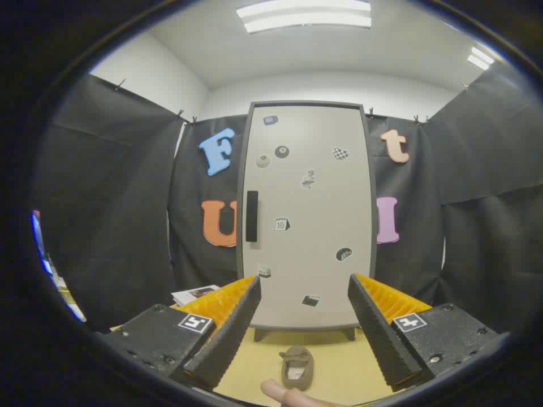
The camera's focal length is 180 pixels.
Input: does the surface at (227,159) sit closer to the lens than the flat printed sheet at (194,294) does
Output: no
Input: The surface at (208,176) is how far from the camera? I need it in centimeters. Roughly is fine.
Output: 119 centimeters
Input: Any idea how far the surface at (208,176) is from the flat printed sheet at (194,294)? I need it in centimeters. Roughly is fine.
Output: 85 centimeters
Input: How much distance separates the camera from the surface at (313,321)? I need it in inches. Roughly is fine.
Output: 18 inches
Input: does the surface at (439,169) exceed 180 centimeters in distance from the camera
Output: no
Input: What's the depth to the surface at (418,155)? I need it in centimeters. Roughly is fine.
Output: 90 centimeters
